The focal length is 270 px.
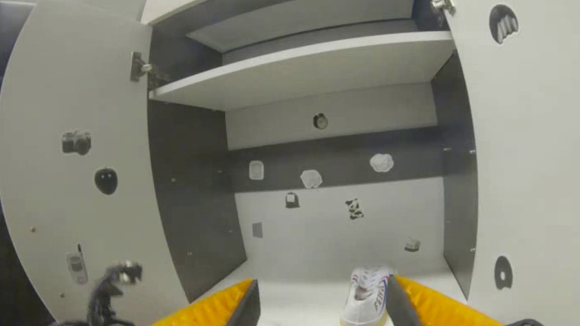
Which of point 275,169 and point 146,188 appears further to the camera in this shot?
point 275,169

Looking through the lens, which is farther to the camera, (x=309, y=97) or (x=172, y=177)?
(x=309, y=97)

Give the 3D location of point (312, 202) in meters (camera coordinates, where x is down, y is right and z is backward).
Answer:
(0.098, 0.050, -0.583)

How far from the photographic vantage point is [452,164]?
39.8 cm

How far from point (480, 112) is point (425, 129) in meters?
0.30

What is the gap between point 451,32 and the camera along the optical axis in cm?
24.3

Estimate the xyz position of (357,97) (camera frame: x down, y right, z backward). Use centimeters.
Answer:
(-16.2, 14.3, -54.3)

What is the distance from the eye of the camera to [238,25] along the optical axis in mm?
475

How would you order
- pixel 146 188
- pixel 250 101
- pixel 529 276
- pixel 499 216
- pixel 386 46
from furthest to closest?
pixel 250 101
pixel 146 188
pixel 386 46
pixel 499 216
pixel 529 276

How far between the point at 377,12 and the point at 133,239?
63.6 centimetres

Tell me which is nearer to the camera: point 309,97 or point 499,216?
point 499,216

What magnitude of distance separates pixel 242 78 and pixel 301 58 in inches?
4.26

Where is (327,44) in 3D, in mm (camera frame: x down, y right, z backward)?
(-172, 43, -309)

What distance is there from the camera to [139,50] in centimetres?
35.5

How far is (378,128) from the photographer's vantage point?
0.53 metres

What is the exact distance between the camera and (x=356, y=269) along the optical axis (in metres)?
0.44

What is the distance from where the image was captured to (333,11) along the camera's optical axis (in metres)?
0.45

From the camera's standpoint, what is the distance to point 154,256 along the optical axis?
354mm

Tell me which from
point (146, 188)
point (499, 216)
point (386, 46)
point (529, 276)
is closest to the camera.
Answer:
point (529, 276)

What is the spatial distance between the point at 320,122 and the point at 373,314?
0.44m

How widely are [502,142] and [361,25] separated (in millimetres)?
467

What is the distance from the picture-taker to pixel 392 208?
52.9 cm

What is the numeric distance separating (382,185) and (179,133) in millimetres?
424
